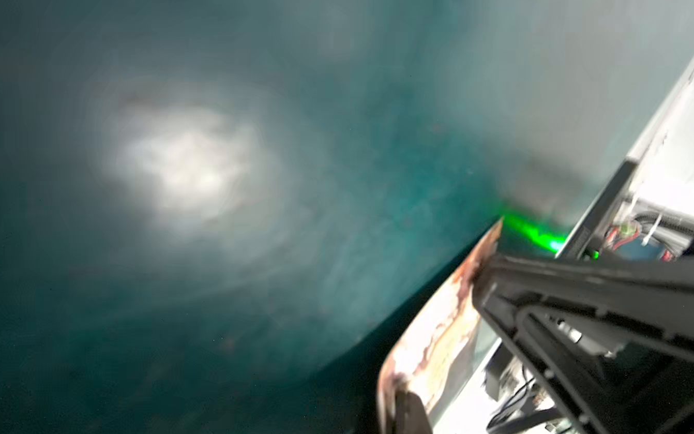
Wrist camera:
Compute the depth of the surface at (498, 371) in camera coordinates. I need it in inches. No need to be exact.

Roughly 8 in from the viewpoint.

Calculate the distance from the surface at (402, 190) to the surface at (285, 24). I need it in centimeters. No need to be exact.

About 3 cm, straight-line.

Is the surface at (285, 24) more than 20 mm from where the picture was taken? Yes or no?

yes

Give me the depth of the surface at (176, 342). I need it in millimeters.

Somewhere near 45 mm.

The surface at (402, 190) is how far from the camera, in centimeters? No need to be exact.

6 cm.

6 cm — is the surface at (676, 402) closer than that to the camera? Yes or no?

no

